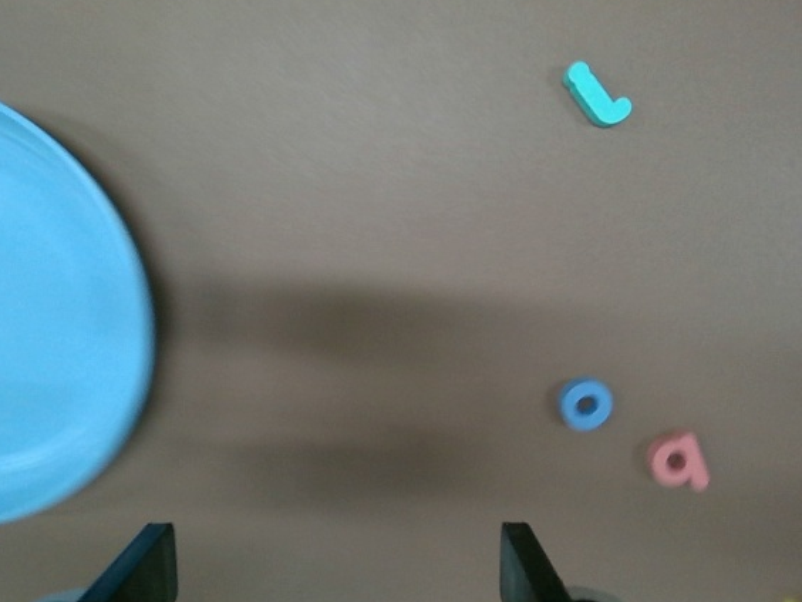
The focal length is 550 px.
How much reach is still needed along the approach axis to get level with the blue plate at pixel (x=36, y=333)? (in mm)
95 mm.
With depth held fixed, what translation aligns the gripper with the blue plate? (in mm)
147 mm left and 51 mm up.
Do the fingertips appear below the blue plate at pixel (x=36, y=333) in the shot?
Yes.
